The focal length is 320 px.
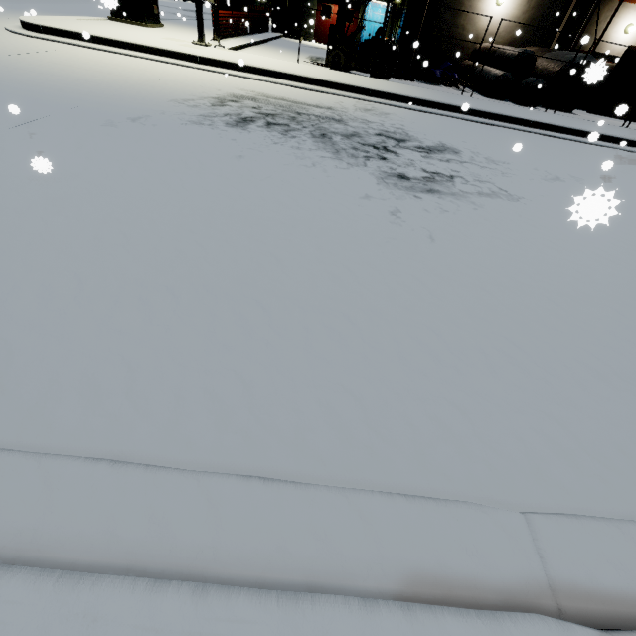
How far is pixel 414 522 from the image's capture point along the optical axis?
135 centimetres

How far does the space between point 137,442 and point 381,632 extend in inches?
48.1

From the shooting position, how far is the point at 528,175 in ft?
19.7

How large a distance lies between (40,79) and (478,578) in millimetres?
8941

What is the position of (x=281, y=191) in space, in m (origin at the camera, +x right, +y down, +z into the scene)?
(-0.43, -1.51, 3.80)

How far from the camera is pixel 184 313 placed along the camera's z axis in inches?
83.8

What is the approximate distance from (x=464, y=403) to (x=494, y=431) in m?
0.21

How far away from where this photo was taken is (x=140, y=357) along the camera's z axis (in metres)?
1.84

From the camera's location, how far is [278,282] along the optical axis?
252 centimetres

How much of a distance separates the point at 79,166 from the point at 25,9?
16938mm

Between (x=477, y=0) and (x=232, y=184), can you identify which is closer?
(x=232, y=184)

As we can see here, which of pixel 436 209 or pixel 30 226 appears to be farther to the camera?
pixel 436 209

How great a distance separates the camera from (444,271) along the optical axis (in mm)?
3016

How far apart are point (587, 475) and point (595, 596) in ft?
2.07

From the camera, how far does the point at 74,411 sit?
155 cm

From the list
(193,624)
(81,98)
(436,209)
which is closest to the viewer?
(193,624)

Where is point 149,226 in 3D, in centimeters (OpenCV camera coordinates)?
(-150, -82, 283)

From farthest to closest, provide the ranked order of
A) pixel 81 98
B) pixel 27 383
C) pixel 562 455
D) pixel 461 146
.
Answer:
pixel 461 146
pixel 81 98
pixel 562 455
pixel 27 383

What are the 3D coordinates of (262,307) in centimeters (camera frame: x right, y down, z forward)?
(-40, -8, 230)

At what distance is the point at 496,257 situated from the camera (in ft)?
11.1

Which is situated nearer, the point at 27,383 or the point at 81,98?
the point at 27,383

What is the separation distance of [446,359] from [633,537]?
117 centimetres

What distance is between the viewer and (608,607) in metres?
1.25
